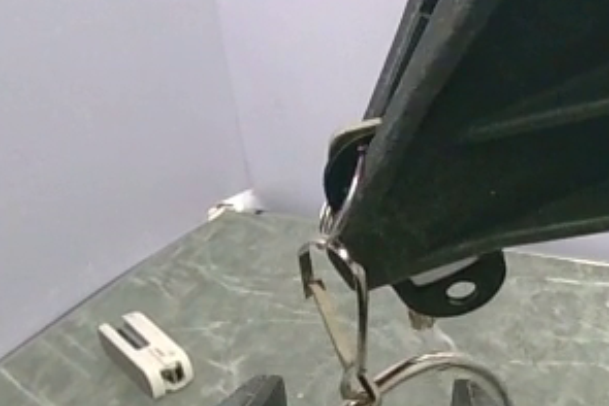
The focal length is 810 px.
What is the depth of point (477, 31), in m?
0.110
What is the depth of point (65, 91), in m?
0.728
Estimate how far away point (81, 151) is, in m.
0.758
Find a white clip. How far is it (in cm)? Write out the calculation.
Pixel: (155, 361)
Edges: (125, 373), (163, 335)
Size in pixels = sqrt((163 - 125)**2 + (373 - 335)**2) = 54 px
Physical size ~ 4.2 cm
Depth = focal length * physical size / size in pixels = 810 * 4.2 / 54 = 63.0 cm
